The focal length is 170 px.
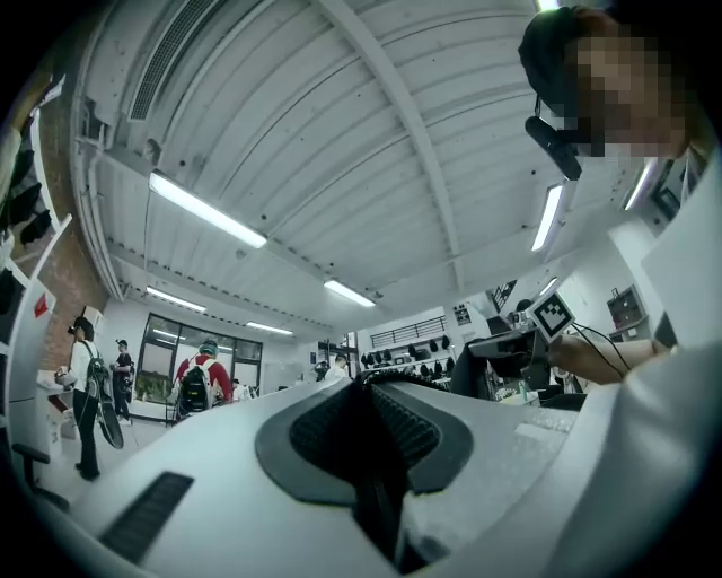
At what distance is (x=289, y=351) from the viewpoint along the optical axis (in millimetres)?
5415

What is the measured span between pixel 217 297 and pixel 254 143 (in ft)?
9.89

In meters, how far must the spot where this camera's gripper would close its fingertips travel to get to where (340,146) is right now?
1.67

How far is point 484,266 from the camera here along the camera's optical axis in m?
3.04

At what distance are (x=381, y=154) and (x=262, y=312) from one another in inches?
150.85

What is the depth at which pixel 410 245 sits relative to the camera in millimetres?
2395

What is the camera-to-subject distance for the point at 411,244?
2372mm

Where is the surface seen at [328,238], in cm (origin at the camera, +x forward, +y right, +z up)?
(214.3, -40.5, 66.4)

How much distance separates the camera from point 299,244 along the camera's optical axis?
2.17 m

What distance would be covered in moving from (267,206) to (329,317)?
3.52m

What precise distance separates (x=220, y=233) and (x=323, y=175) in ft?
4.97

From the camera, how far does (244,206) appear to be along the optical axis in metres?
1.52

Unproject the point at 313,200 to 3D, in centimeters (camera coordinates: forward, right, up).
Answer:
(162.9, -49.0, 93.5)

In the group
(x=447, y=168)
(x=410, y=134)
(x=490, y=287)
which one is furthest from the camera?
(x=490, y=287)

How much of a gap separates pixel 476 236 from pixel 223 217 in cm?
315.4

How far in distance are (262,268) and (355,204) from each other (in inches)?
70.26

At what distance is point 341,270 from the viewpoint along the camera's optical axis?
277.7cm

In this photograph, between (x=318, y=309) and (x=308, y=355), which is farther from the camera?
(x=308, y=355)

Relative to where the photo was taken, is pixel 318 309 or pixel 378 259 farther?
pixel 318 309

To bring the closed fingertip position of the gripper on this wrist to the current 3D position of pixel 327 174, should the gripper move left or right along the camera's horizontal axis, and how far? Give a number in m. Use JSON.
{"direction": "left", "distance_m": 0.310}

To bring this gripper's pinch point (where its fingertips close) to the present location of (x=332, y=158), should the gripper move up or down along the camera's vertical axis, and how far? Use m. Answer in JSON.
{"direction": "up", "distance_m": 1.208}

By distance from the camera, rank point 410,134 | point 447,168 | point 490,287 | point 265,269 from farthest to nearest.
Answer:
point 490,287 → point 265,269 → point 447,168 → point 410,134

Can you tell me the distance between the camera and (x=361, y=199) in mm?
1679

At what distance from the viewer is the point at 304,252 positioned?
2.31 metres

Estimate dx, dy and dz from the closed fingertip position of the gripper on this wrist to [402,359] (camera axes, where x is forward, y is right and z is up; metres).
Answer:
(3.449, 0.919, -1.485)

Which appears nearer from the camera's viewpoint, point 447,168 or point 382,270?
point 447,168

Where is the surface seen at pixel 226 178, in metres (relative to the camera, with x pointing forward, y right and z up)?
(1.215, -1.282, 1.065)
